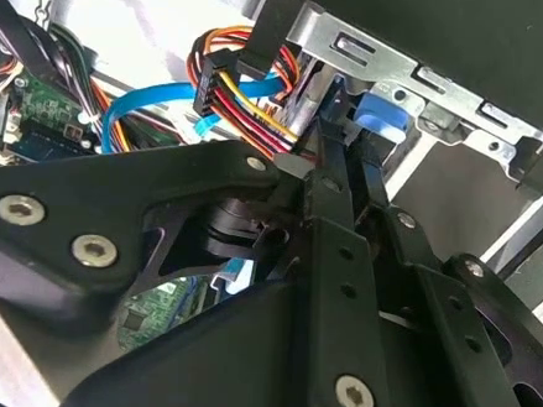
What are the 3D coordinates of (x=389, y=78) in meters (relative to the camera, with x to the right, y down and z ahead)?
(0.032, -0.034, 0.132)

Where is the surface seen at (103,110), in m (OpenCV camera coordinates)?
(-0.086, -0.048, 0.257)

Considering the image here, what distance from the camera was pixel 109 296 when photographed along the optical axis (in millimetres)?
73

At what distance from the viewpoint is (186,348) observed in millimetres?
72

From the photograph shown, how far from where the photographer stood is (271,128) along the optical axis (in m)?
0.165

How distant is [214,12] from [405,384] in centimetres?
26.0

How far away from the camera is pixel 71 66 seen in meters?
0.241

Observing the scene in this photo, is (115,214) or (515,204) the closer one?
(115,214)

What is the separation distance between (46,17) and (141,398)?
0.766ft

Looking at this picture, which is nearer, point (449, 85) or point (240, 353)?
point (240, 353)

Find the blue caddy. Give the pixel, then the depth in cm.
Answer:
(380, 123), 14.6 cm

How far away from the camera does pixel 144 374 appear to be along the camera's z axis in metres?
0.067

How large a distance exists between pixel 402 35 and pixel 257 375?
3.47 inches

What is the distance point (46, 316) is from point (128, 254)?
1.4 centimetres

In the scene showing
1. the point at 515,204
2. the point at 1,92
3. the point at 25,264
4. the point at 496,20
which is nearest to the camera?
the point at 25,264

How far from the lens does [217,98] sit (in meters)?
0.159

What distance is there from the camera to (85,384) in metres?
0.064

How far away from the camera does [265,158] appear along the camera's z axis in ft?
0.397
